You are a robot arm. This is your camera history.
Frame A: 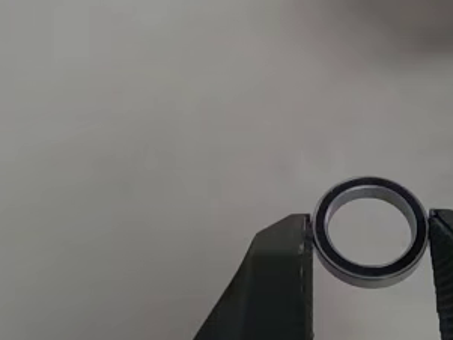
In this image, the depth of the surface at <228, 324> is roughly 2.8 inches.
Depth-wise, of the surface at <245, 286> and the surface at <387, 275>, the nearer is the surface at <245, 286>.
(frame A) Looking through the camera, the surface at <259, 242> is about 3.4 inches away.
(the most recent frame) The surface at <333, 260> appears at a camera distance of 4.0 inches.
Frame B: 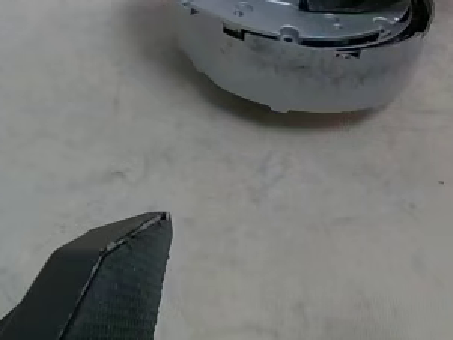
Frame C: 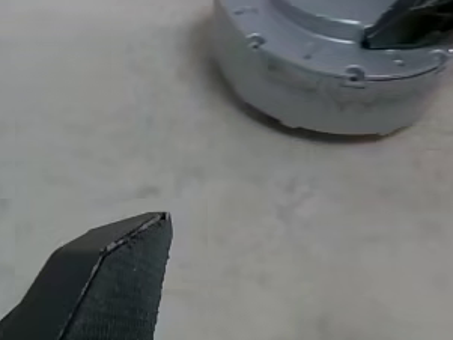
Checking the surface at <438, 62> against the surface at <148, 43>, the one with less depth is the surface at <438, 62>.
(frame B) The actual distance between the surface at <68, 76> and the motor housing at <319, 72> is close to 3.6 inches.
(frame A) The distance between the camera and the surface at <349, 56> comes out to 7.9 inches.
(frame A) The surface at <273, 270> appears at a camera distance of 3.1 inches.
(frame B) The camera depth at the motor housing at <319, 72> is 7.3 inches.
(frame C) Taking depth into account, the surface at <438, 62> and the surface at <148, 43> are 4.6 inches apart.
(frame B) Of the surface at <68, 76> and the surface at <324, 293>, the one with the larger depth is the surface at <68, 76>.
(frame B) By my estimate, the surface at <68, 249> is 3.2 inches from the camera.
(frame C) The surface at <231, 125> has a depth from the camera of 8.6 inches.
